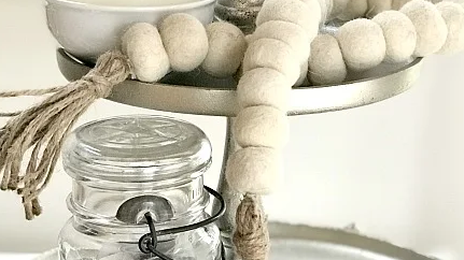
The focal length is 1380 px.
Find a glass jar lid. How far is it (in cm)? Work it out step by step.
Position in the image: (136, 150)
Endpoints: (62, 153), (210, 148)
Apparent size = sqrt((210 - 62)^2 + (153 - 148)^2) = 148 px
Real size: about 10.2 cm
Distance from the camera = focal length * real size / apparent size = 1380 * 10.2 / 148 = 95.1 cm
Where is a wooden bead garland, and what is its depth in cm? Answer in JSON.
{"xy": [259, 60], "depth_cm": 85.4}
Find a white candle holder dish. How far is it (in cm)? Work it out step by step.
Position in the image: (110, 20)
Endpoints: (47, 25), (215, 3)
Apparent size = sqrt((215 - 47)^2 + (25 - 3)^2) = 169 px
Real size: about 11.1 cm
Distance from the camera = focal length * real size / apparent size = 1380 * 11.1 / 169 = 90.6 cm
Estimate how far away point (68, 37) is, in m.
0.910
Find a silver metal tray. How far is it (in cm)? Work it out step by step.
Position in the image: (225, 94)
Endpoints: (60, 71), (409, 87)
Apparent size = sqrt((409 - 60)^2 + (87 - 71)^2) = 349 px
Real size: about 22.4 cm
Distance from the camera = focal length * real size / apparent size = 1380 * 22.4 / 349 = 88.6 cm
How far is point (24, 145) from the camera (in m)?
0.866
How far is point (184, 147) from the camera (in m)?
0.964
